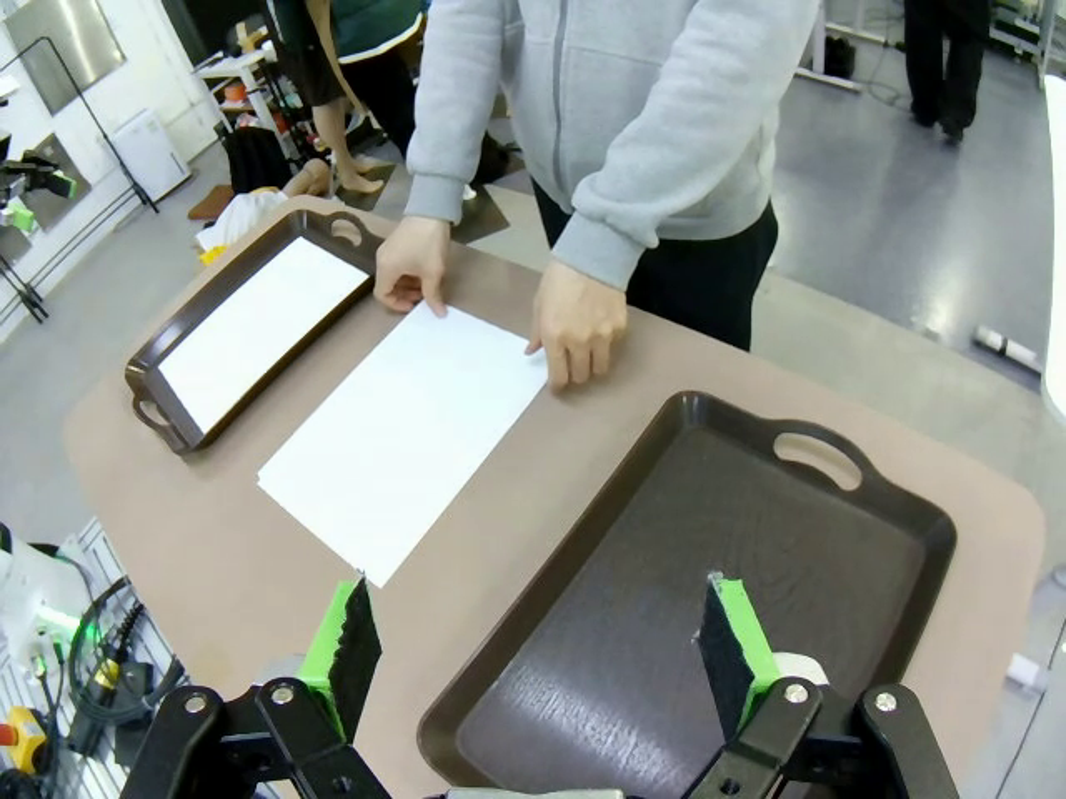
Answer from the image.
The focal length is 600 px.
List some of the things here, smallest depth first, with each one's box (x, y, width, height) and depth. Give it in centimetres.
1. brown serving tray: [420, 393, 536, 406], 43.0 cm
2. brown serving tray: [125, 210, 256, 244], 72.0 cm
3. black backpack: [473, 133, 37, 52], 247.0 cm
4. black backpack: [223, 127, 70, 66], 250.8 cm

